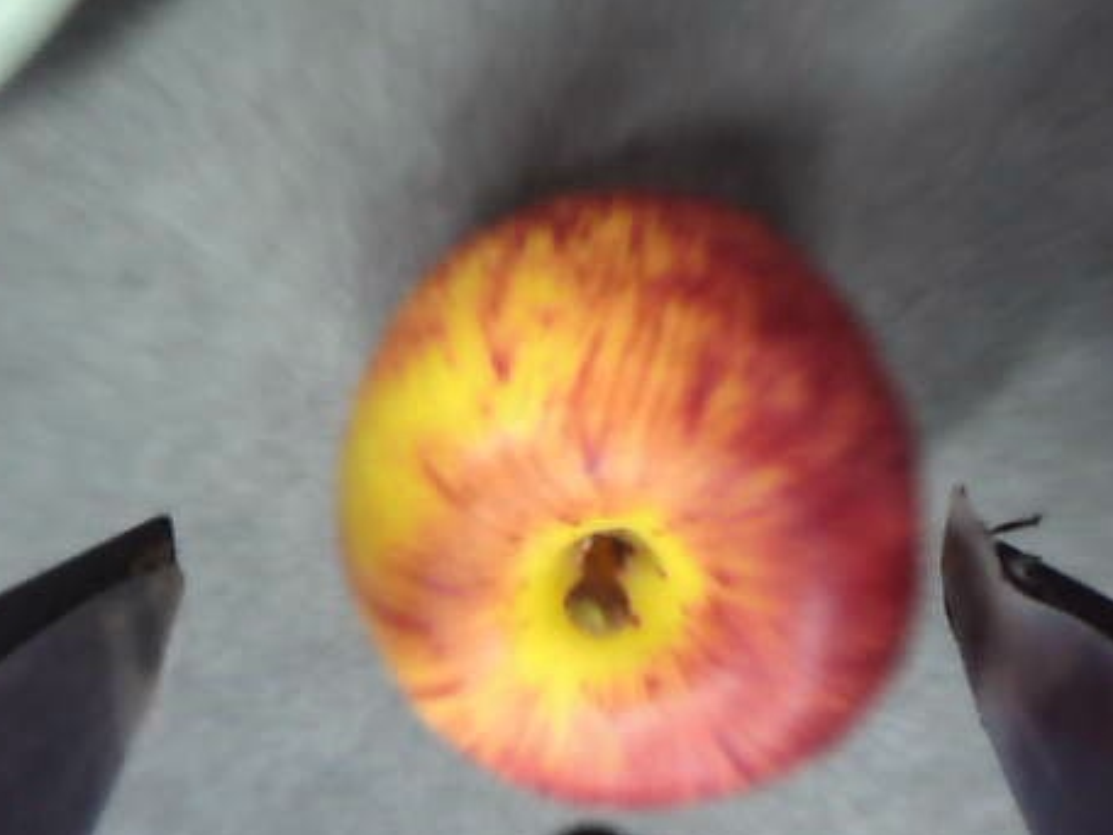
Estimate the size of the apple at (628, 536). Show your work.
Actual size ≈ 7.2 cm
Opposite edges: (628, 194), (628, 804)
Apparent size = 804 - 194 = 610 px
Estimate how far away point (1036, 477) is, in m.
0.18
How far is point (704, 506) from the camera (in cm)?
11.1
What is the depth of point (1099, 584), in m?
0.19
